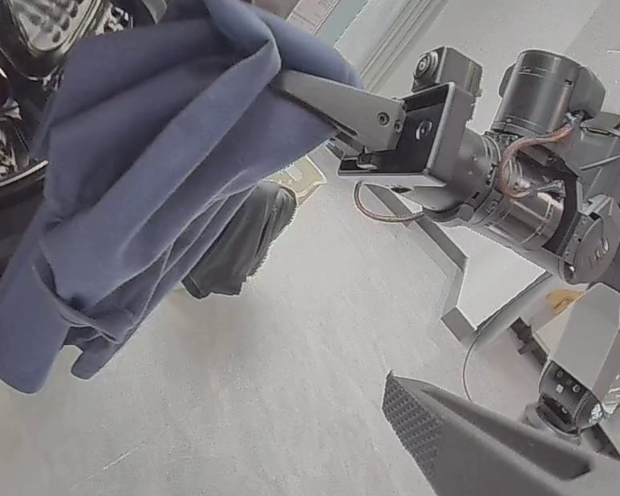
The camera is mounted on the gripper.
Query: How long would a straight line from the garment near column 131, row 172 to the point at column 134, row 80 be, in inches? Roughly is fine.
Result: 2
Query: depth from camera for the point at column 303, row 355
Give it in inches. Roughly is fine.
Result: 44
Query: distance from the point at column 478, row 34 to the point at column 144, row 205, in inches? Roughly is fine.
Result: 91
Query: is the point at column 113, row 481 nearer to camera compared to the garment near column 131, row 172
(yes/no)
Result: No.
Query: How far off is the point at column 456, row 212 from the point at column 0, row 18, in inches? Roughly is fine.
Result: 22
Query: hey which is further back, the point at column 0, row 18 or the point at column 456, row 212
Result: point at column 0, row 18
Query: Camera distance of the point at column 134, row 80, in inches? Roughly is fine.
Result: 7
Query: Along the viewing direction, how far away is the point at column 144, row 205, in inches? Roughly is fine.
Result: 7
